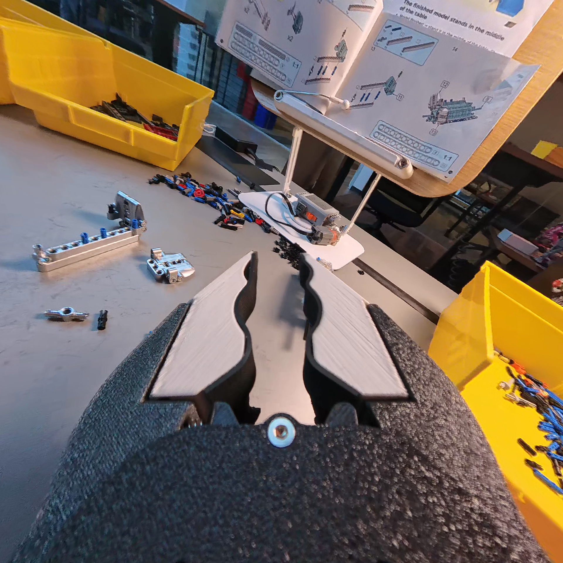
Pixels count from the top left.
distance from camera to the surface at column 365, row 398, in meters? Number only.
0.063
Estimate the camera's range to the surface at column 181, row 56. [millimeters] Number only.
4721
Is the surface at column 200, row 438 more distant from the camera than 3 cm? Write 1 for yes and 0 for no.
1
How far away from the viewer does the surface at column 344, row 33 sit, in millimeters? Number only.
280
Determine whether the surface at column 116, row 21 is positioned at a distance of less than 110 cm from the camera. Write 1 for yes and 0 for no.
0
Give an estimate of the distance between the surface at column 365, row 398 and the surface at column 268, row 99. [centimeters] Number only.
41.6
